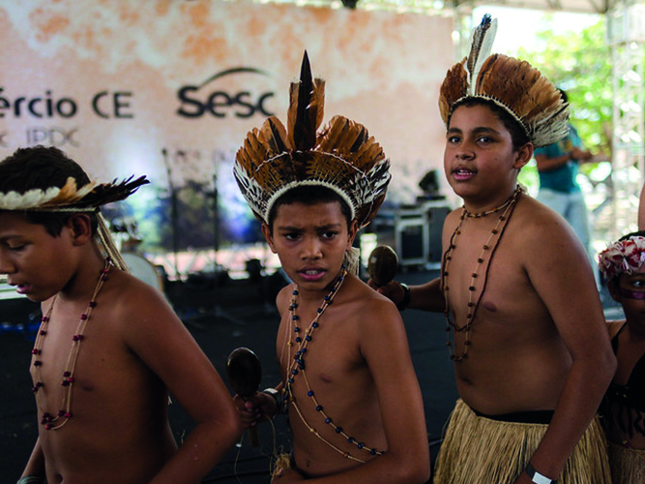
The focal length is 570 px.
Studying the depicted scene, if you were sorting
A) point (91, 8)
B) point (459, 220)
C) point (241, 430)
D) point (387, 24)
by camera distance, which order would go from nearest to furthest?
point (241, 430) → point (459, 220) → point (91, 8) → point (387, 24)

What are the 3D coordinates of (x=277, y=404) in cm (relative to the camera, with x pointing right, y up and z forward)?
(-12, -42, 149)

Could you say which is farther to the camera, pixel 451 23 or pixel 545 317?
pixel 451 23

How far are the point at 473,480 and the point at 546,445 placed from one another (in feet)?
1.36

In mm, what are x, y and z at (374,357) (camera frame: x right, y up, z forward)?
(115, -254, 1260)

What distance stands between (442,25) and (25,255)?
31.8 feet

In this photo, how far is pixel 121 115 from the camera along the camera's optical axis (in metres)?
8.06

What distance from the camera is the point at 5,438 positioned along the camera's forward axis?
3.17m

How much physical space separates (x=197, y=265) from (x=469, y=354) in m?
7.79

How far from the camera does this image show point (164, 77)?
27.1 ft

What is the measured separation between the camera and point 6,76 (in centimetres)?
747

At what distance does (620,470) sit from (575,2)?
9.28 metres

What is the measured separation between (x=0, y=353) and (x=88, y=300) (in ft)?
14.9

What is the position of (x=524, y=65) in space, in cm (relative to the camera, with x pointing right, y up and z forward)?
(54, 47, 153)

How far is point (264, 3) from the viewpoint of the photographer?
28.6 feet

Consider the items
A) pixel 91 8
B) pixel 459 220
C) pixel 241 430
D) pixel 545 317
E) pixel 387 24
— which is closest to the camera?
pixel 241 430

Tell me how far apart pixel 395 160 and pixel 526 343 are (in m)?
8.28

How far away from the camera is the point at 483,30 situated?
161 cm

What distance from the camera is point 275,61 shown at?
347 inches

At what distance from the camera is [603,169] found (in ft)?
74.0

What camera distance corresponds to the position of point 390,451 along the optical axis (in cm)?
120

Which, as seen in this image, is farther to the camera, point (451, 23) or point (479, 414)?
point (451, 23)

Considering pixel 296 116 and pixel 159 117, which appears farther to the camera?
pixel 159 117
